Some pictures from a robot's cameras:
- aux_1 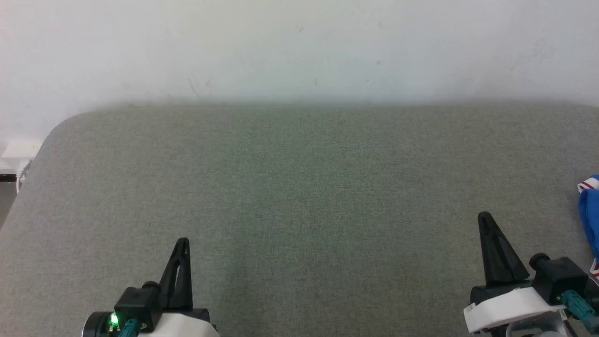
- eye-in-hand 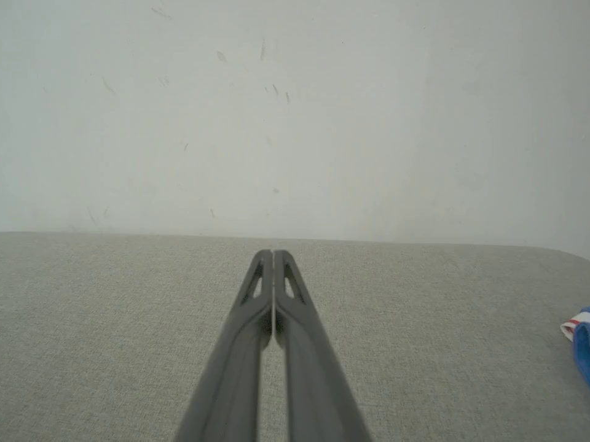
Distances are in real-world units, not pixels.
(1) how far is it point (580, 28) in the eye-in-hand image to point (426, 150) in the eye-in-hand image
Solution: about 9.0 inches
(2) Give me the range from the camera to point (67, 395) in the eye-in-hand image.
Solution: about 7.6 inches
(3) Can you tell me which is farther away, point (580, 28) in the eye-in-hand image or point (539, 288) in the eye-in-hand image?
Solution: point (580, 28) in the eye-in-hand image
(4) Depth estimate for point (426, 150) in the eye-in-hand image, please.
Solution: about 18.9 inches
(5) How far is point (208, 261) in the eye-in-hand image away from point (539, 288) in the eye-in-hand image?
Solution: about 14.8 inches
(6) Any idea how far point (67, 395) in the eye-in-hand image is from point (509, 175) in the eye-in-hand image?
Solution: about 23.6 inches
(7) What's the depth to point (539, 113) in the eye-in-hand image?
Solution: about 17.4 inches
